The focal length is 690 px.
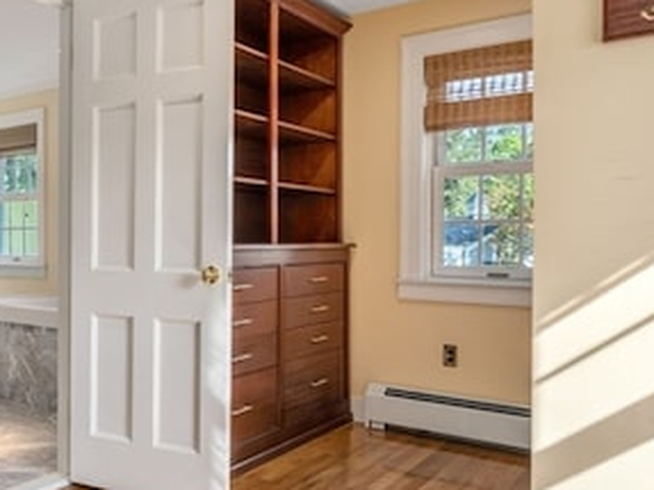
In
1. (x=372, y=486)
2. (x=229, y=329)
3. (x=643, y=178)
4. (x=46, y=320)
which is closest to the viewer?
(x=643, y=178)

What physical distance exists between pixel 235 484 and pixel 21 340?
6.51 ft

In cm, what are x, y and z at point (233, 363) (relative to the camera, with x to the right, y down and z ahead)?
(-42, 52, 303)

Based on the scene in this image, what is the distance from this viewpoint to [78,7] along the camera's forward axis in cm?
273

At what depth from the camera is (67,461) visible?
2801 millimetres

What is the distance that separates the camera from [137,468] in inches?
106

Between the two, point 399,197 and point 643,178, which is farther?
point 399,197

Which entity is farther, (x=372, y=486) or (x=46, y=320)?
(x=46, y=320)

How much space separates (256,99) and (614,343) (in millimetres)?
2557

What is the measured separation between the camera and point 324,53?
4157mm

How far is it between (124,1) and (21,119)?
3.12 m

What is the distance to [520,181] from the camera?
389cm

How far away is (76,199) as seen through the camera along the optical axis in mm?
2769

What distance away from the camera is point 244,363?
10.2 feet

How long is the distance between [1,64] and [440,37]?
304 centimetres

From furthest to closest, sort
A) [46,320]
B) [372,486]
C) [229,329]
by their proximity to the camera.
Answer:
[46,320] → [372,486] → [229,329]

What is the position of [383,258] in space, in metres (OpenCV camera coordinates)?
(0.29, 0.08, 4.12)

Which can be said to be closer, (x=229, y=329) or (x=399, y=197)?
(x=229, y=329)

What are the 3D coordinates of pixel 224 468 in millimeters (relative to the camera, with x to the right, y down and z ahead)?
(-395, 837, 2584)

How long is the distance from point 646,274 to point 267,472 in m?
1.89

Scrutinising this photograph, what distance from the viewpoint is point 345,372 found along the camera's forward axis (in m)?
4.14

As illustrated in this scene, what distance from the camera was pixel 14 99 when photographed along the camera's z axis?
210 inches

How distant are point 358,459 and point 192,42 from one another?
2094 mm
